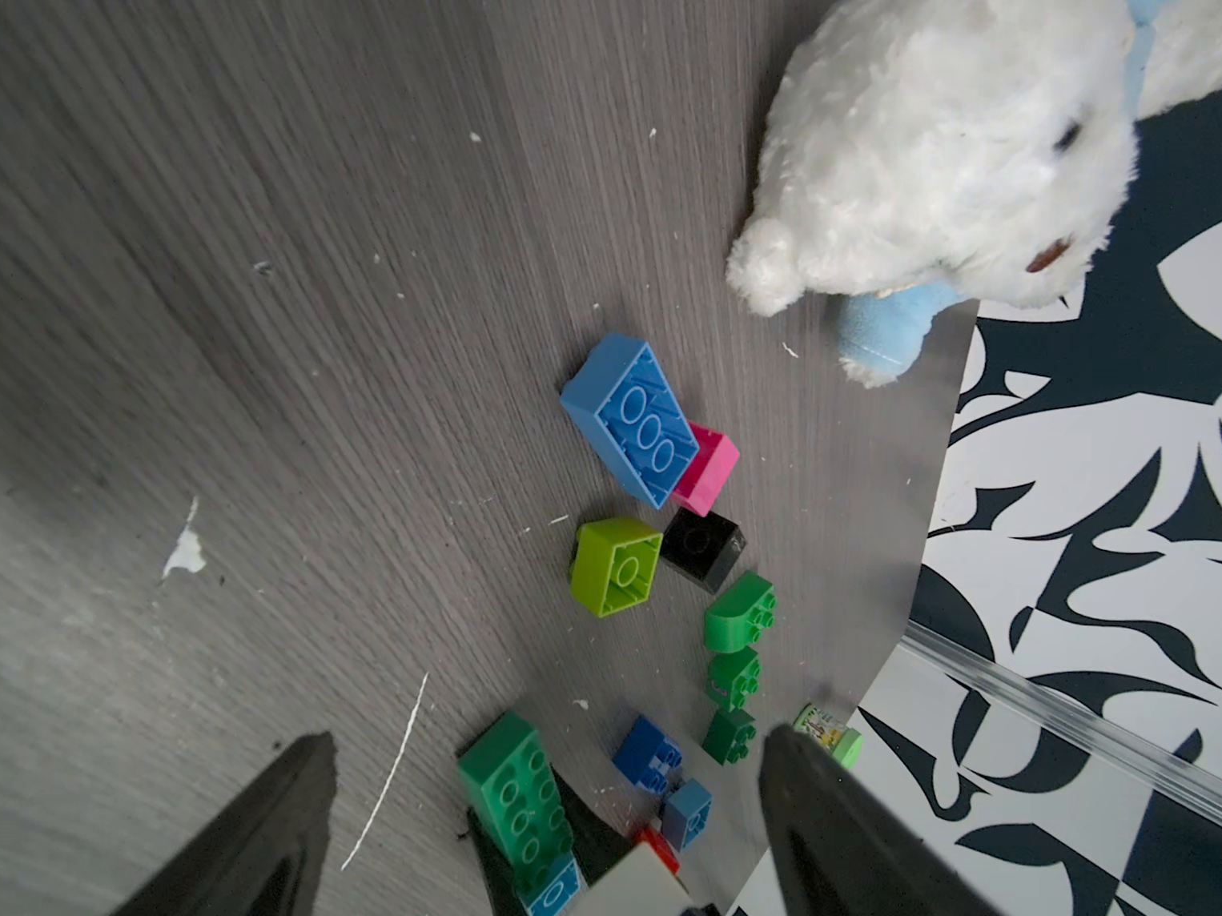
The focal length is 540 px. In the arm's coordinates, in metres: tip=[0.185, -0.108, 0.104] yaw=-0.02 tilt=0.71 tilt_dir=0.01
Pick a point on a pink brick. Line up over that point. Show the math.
Pink brick: at (697, 492)
Spot straight below the gripper: (336, 536)
Error right in the picture ≈ 0.136 m
Error up in the picture ≈ -0.021 m (as if seen from straight overhead; perspective puts the point's pixel above the landing spot)
Picture right, in the arm's axes = (cos(yaw), sin(yaw)) = (cos(-0.02), sin(-0.02)) = (1.000, -0.020)
Picture up, in the arm's axes = (-sin(yaw), cos(yaw)) = (0.020, 1.000)
Move = error right × picture right + error up × picture up = 0.136 × (1.000, -0.020) + (-0.021) × (0.020, 1.000) = (0.136, -0.024) m
Goal = tip + move = (0.185, -0.108) + (0.136, -0.024) = (0.321, -0.132) m
Distance to move = √(0.136² + (-0.024)²) = 0.138 m
Already lined up (within 0.02 m)? 0.138 ≥ 0.02, so no
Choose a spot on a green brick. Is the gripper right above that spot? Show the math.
Green brick: at (504, 765)
Spot straight below the gripper: (336, 536)
Error right in the picture ≈ 0.043 m
Error up in the picture ≈ -0.114 m
Picture right, in the arm's axes = (cos(yaw), sin(yaw)) = (cos(-0.02), sin(-0.02)) = (1.000, -0.020)
Picture up, in the arm's axes = (-sin(yaw), cos(yaw)) = (0.020, 1.000)
Move = error right × picture right + error up × picture up = 0.043 × (1.000, -0.020) + (-0.114) × (0.020, 1.000) = (0.041, -0.115) m
Goal = tip + move = (0.185, -0.108) + (0.041, -0.115) = (0.226, -0.223) m
Distance to move = √(0.041² + (-0.115)²) = 0.122 m
Lined up (within 0.02 m)? 0.122 ≥ 0.02, so no
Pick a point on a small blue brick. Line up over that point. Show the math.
Small blue brick: at (617, 398)
Spot straight below the gripper: (336, 536)
Error right in the picture ≈ 0.096 m
Error up in the picture ≈ 0.024 m
Picture right, in the arm's axes = (cos(yaw), sin(yaw)) = (cos(-0.02), sin(-0.02)) = (1.000, -0.020)
Picture up, in the arm's axes = (-sin(yaw), cos(yaw)) = (0.020, 1.000)
Move = error right × picture right + error up × picture up = 0.096 × (1.000, -0.020) + 0.024 × (0.020, 1.000) = (0.096, 0.022) m
Goal = tip + move = (0.185, -0.108) + (0.096, 0.022) = (0.281, -0.086) m
Distance to move = √(0.096² + 0.022²) = 0.098 m
Already lined up (within 0.02 m)? 0.098 ≥ 0.02, so no
